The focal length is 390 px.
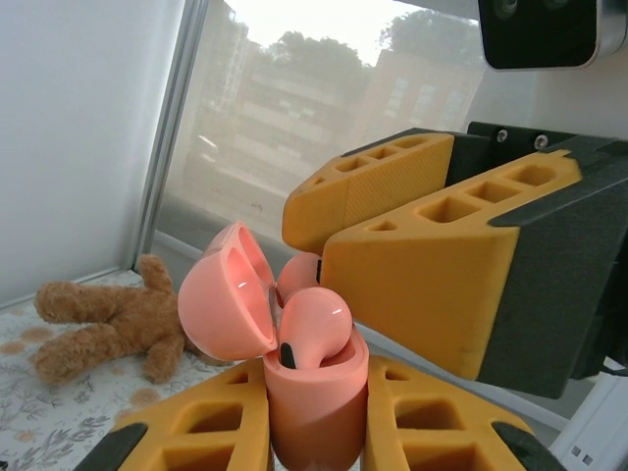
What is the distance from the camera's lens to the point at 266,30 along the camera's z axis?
0.758 metres

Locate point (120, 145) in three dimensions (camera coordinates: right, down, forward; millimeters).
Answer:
(-375, -178, 758)

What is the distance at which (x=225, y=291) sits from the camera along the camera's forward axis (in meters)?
0.067

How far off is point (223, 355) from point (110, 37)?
746 millimetres

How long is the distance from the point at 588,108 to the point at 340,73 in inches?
27.02

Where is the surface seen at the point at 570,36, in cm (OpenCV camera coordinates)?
(7.3, -5.6, 10.7)

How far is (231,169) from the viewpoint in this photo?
0.847 meters

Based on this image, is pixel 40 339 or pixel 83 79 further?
pixel 83 79

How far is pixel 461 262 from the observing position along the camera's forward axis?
0.073 m

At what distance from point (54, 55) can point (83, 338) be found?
16.56 inches

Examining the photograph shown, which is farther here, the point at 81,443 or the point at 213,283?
the point at 81,443

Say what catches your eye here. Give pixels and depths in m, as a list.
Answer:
- coral charging case (314, 402): 0.069 m

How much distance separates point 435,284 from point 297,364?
0.103 ft

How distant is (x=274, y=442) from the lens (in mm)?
77

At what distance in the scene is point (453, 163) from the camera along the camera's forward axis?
0.131 meters

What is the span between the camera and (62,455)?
0.425 metres

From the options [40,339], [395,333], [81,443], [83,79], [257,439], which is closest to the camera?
[257,439]

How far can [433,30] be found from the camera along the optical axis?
686 mm
